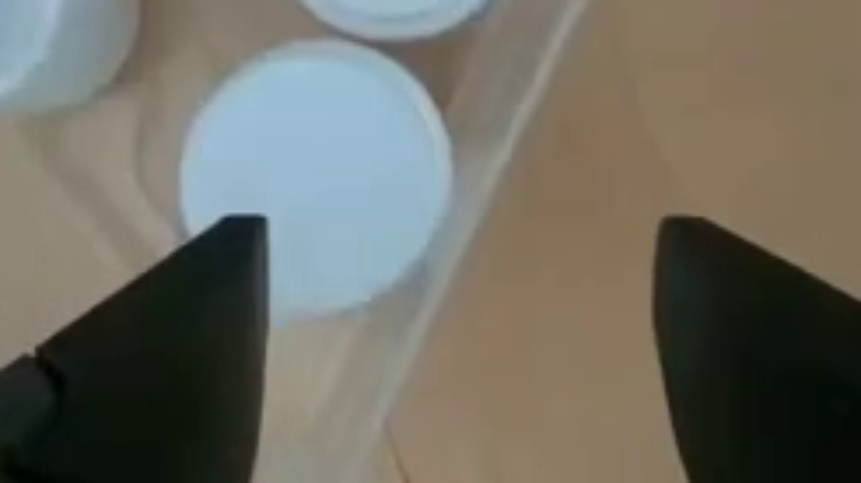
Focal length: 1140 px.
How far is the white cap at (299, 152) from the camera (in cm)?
15.6
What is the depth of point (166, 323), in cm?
8.0
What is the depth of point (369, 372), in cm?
22.4
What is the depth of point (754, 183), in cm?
21.9
